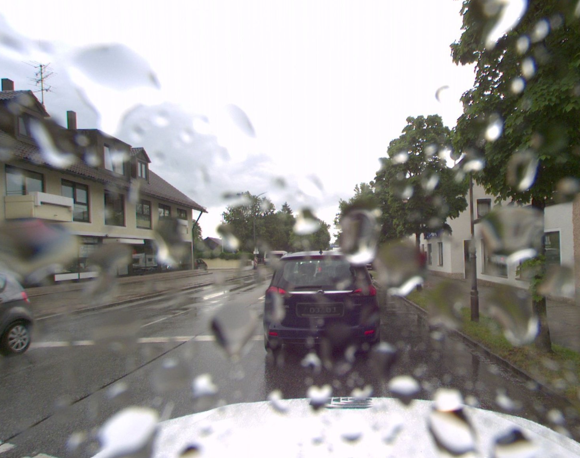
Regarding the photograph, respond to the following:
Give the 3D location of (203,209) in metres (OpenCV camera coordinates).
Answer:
(-8.21, -1.81, 39.04)

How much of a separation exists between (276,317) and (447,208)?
9907 mm

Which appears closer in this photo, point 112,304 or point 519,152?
point 519,152

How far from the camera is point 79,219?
23.4 m

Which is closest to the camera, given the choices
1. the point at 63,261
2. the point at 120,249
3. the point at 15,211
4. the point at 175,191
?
the point at 15,211

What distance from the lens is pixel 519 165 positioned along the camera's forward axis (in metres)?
4.46

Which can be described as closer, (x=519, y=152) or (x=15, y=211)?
(x=519, y=152)

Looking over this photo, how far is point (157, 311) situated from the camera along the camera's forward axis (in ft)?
40.0

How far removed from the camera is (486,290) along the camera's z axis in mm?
13532

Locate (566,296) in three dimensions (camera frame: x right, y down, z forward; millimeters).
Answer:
(7678, 1841, 9622)

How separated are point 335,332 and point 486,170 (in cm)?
317

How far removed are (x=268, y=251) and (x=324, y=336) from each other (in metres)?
55.0

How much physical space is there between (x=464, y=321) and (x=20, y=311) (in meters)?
8.35

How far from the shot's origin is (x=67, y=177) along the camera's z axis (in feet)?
73.8

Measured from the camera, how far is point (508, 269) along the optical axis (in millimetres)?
13394

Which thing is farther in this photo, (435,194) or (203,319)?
(435,194)

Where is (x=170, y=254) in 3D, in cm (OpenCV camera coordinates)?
(-988, 221, 3390)

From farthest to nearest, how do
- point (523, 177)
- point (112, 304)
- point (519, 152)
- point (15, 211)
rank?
1. point (15, 211)
2. point (112, 304)
3. point (523, 177)
4. point (519, 152)

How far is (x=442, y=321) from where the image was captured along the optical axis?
25.5 ft

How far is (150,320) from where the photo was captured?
1051 cm

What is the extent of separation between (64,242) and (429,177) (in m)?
19.5

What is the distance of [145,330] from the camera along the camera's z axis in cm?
903

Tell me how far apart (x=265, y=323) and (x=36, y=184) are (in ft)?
64.2
